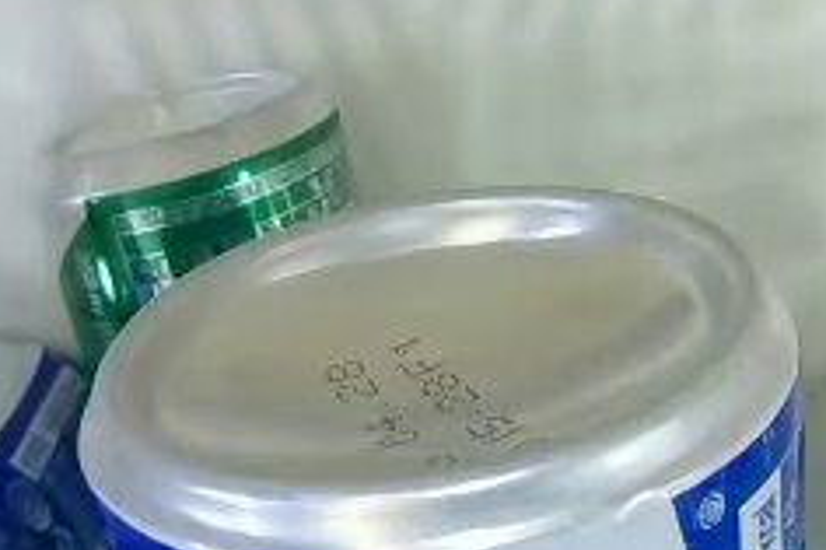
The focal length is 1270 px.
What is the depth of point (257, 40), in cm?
22.5
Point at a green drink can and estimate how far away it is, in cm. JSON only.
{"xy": [173, 176], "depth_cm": 18.7}
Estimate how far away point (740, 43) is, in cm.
22.4
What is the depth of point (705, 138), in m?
0.230
